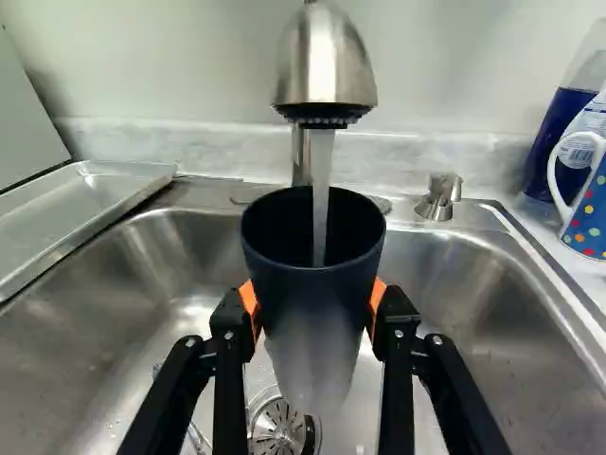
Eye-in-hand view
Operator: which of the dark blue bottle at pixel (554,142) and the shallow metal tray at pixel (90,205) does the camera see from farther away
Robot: the shallow metal tray
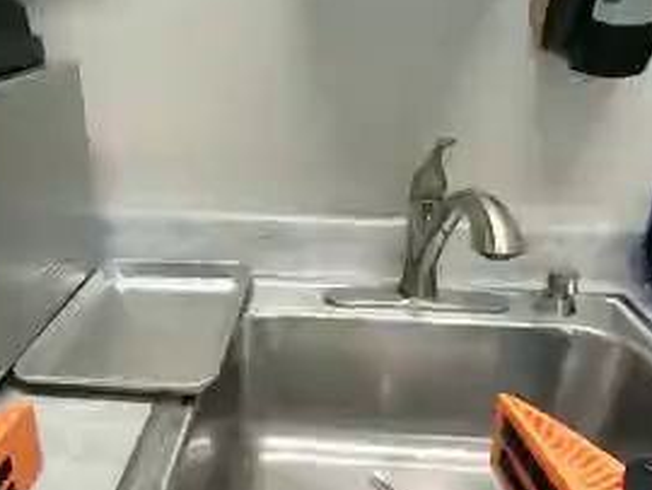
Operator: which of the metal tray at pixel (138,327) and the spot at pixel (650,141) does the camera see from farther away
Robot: the spot at pixel (650,141)
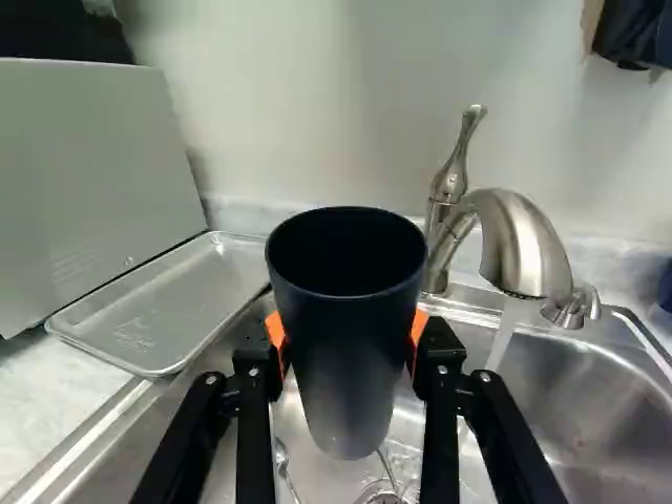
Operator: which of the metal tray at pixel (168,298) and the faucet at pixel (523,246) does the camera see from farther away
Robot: the metal tray
